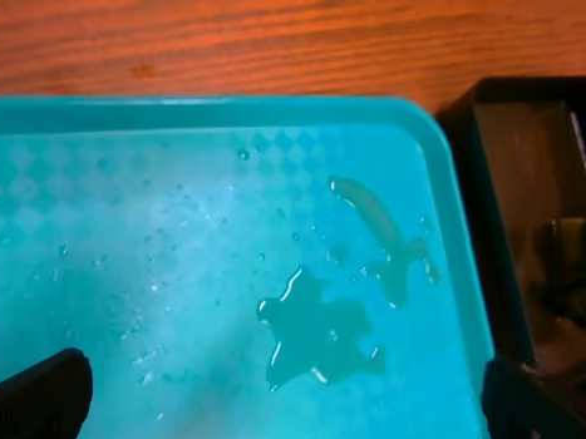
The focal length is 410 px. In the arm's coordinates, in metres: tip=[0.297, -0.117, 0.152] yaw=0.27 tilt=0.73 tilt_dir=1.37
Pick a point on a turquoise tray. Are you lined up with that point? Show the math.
Turquoise tray: at (216, 240)
Spot straight below the gripper: (183, 329)
Gap right in the picture ≈ 0.018 m
Gap up in the picture ≈ 0.054 m
Picture right, in the arm's axes = (cos(yaw), sin(yaw)) = (cos(0.27), sin(0.27)) = (0.964, 0.267)
Picture up, in the arm's axes = (-sin(yaw), cos(yaw)) = (-0.267, 0.964)
Move = gap right * picture right + gap up * picture up = 0.018 * (0.964, 0.267) + 0.054 * (-0.267, 0.964) = (0.003, 0.057) m
Goal = tip + move = (0.297, -0.117) + (0.003, 0.057) = (0.300, -0.060) m
Distance to move = sqrt(0.003^2 + 0.057^2) = 0.057 m
Lined up (within 0.02 m)? 0.057 >= 0.02, so no
